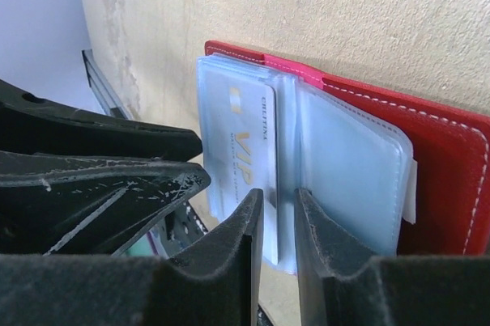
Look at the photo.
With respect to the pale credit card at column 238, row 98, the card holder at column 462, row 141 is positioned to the right in the frame.
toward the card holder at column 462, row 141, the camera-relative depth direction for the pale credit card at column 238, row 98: closer
